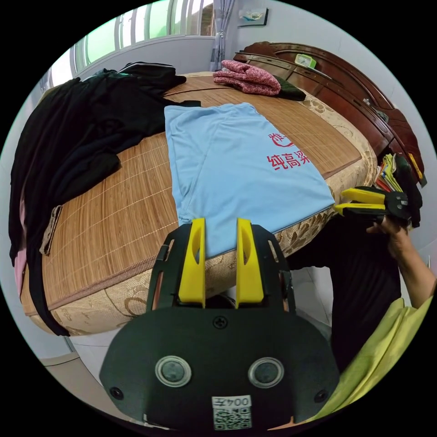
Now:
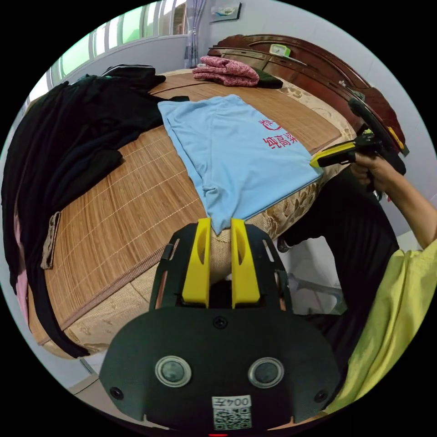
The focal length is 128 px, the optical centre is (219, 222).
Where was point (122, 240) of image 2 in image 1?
[103, 250]
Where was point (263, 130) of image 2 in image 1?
[270, 146]
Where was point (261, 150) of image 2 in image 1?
[262, 171]
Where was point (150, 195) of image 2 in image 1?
[133, 209]
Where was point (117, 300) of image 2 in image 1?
[94, 300]
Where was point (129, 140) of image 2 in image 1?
[130, 145]
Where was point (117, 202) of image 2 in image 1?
[105, 210]
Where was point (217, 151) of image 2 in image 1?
[208, 169]
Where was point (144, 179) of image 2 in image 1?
[132, 191]
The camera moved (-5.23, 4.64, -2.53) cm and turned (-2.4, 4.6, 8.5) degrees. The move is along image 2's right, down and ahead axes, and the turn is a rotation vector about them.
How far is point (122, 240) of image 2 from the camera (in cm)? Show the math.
Same point in image 1: (103, 250)
Lens distortion: too large to triangulate
Depth ≈ 19.2 cm
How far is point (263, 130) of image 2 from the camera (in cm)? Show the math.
Same point in image 1: (270, 146)
Lens distortion: too large to triangulate
Depth ≈ 31.7 cm
